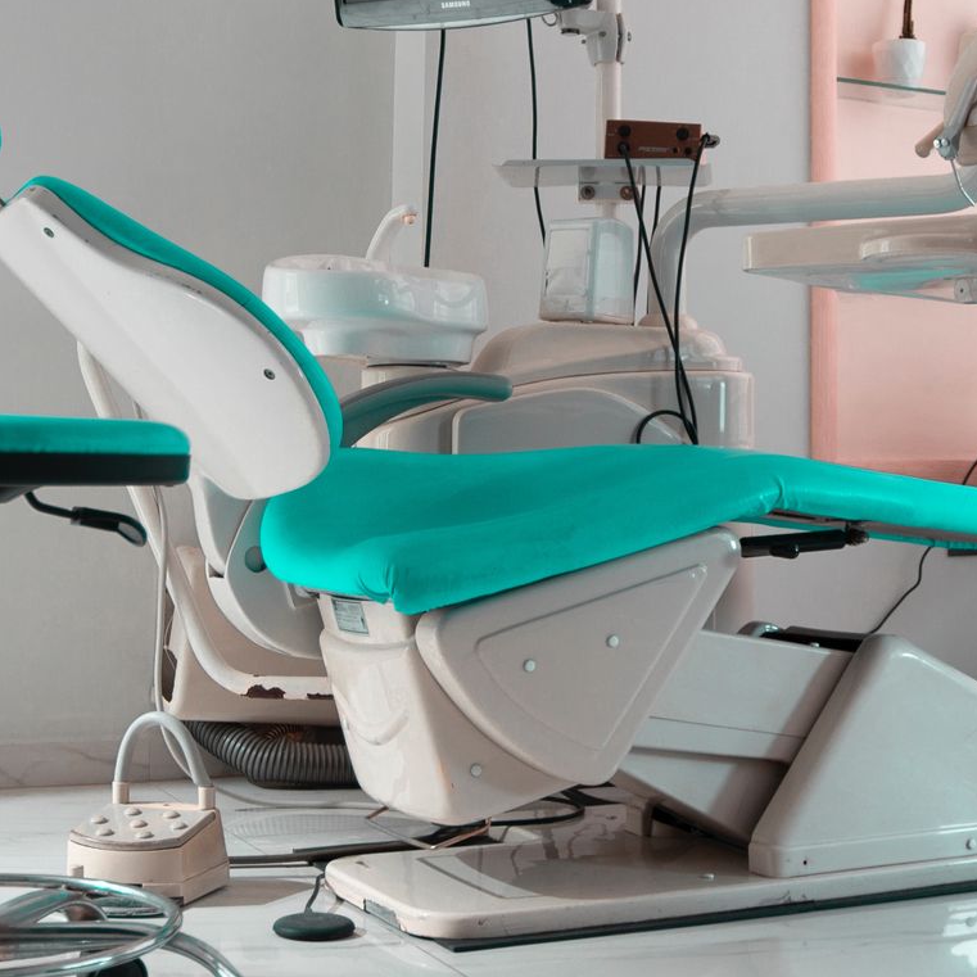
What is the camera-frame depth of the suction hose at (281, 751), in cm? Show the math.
Edges: (199, 746), (348, 752)
Physical size across the line of sight ~ 27.9 cm
Apparent size = sqrt((348 - 199)**2 + (752 - 746)**2) = 149 px
Focal length ~ 1740 px
Distance from the camera = focal length * physical size / apparent size = 1740 * 27.9 / 149 = 325.8 cm
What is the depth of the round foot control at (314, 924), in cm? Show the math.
Edges: (272, 926), (355, 926)
Physical size across the line of sight ~ 10.2 cm
Apparent size = 355 - 272 = 83 px
Distance from the camera = focal length * physical size / apparent size = 1740 * 10.2 / 83 = 213.8 cm
